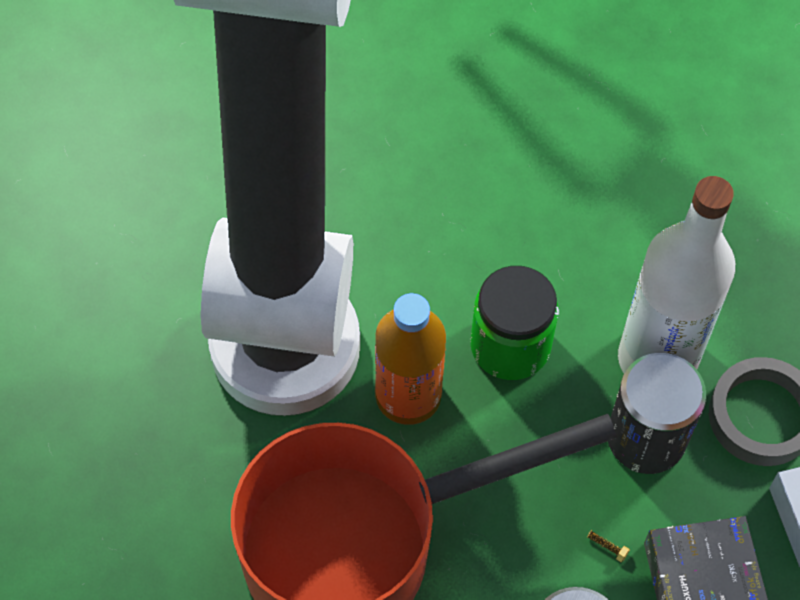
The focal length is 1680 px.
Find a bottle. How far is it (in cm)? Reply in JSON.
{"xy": [682, 281], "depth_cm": 140.0}
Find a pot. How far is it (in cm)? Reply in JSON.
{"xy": [359, 509], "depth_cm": 151.5}
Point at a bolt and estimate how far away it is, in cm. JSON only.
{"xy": [609, 546], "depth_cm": 149.7}
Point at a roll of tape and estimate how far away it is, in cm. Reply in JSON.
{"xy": [727, 428], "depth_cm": 153.4}
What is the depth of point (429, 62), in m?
1.748
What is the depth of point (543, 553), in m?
1.502
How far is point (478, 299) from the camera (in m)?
1.516
